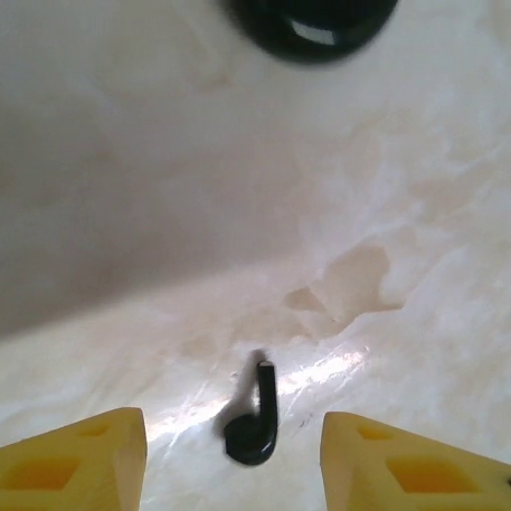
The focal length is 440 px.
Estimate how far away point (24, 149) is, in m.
0.108
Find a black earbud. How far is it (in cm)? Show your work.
Pixel: (252, 433)
Endpoints: (238, 460), (276, 387)
Apparent size = sqrt((276 - 238)^2 + (460 - 387)^2) = 82 px
Real size: about 2.6 cm
Depth = focal length * real size / apparent size = 440 * 2.6 / 82 = 14.0 cm
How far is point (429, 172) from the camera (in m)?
0.148
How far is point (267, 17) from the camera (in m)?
0.108
